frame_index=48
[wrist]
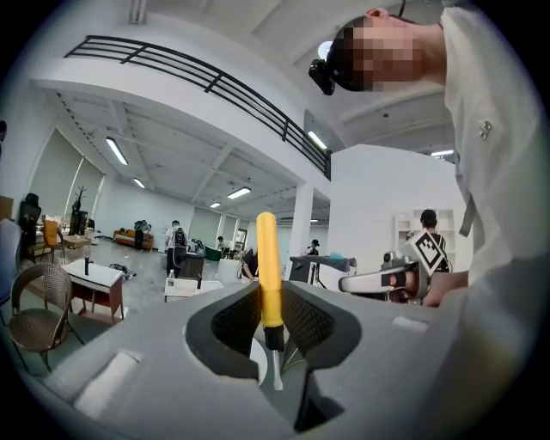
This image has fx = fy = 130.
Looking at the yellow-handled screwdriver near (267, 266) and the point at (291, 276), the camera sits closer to the yellow-handled screwdriver near (267, 266).
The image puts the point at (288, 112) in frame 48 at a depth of 2.63 m.
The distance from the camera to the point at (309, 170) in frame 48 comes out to 2.45 m.
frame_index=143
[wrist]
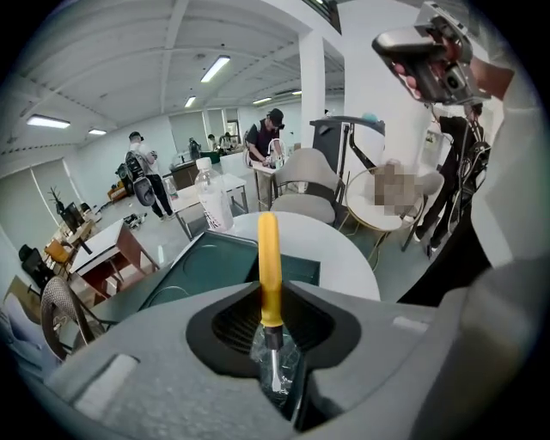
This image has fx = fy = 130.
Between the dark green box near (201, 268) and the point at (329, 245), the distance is 0.31 m.
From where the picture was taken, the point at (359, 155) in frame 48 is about 2.63 m away.
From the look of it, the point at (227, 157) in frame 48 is 2.37 m from the camera.
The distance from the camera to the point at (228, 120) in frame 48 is 1.41 m.
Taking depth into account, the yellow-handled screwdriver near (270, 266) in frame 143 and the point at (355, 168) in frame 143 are 1.29 m apart.
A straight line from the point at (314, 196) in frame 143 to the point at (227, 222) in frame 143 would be 0.87 m long.
